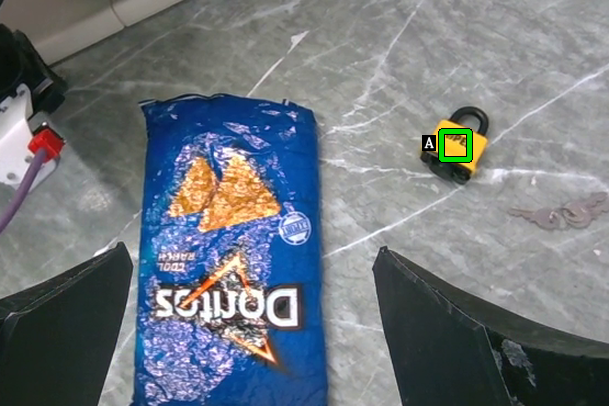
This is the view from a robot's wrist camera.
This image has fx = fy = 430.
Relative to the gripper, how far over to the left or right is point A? 167 mm right
